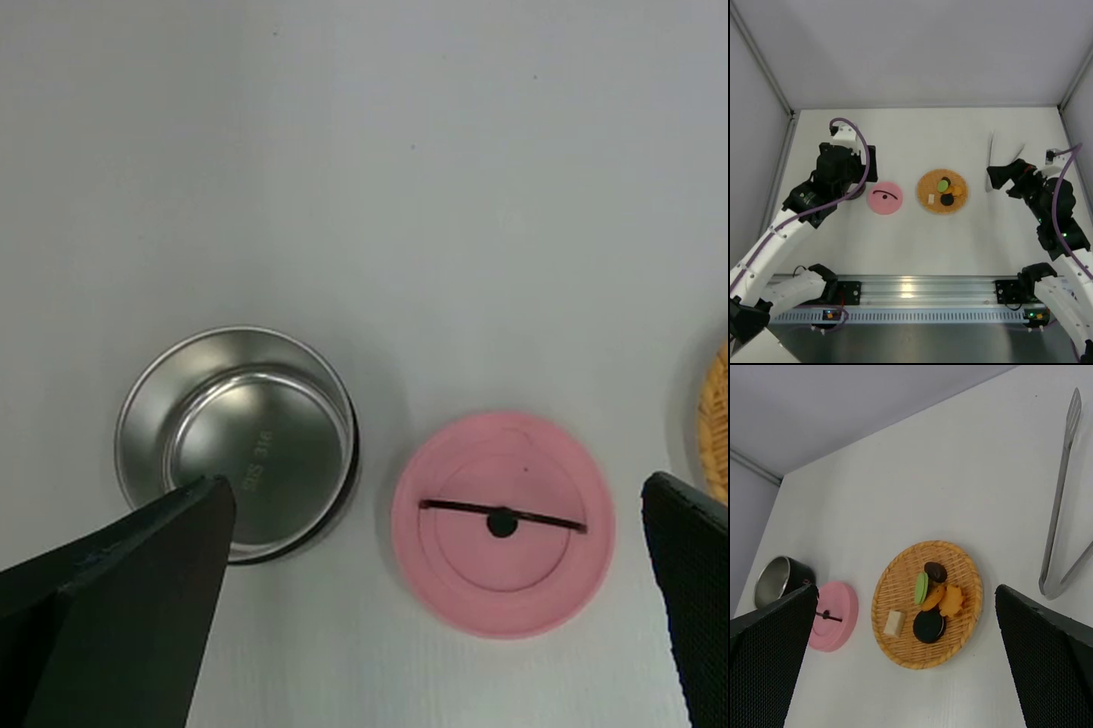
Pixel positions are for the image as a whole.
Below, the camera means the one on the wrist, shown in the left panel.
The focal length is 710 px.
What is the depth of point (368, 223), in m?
0.45
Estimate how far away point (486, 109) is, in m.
0.47
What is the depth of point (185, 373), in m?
0.38
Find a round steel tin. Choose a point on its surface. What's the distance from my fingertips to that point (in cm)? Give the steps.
Where the fingertips would meet: pixel (432, 492), depth ≈ 14.9 cm
Round steel tin: pixel (234, 440), depth ≈ 40.0 cm
Ahead = object depth − fingertip depth = 40.0 − 14.9 = 25.1 cm
Right of the fingertips ≈ -11.0 cm
Down from the fingertips ≈ 0.3 cm
Total distance = √(ahead² + right² + down²) = √(25.1² + (-11.0)² + 0.3²) = 27.4 cm
